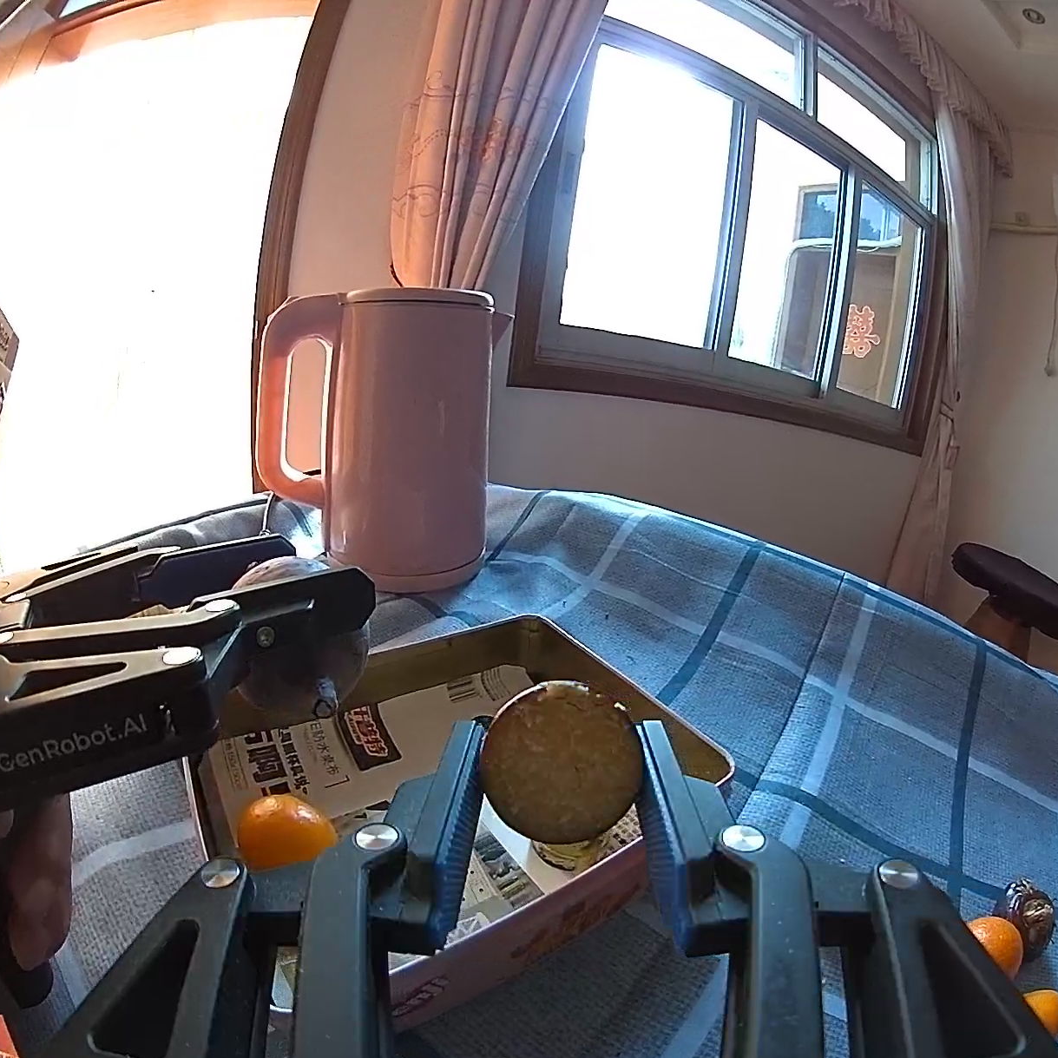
**Question:** Scanning the image from right to left, is the orange at (285, 831) passed before the brown halved fruit at (561, 769)? Format: JSON
**Answer:** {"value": "no"}

**Question:** Is the orange at (285, 831)'s pixel column index in the image lower than the brown halved fruit at (561, 769)'s? Format: JSON
**Answer:** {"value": "yes"}

**Question:** If the true camera distance of the brown halved fruit at (561, 769) were mistakenly recorded as the distance of the orange at (285, 831), would the recorded value for the orange at (285, 831) be too low or too high? Format: JSON
**Answer:** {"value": "too low"}

**Question:** Is less or more of the purple fruit at (305, 660) found on the photo's left half than on its right half? Format: JSON
**Answer:** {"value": "more"}

**Question:** Moving your eyes upward from the bottom of the picture, which do you hit first: the orange at (285, 831) or the purple fruit at (305, 660)? Format: JSON
**Answer:** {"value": "the orange"}

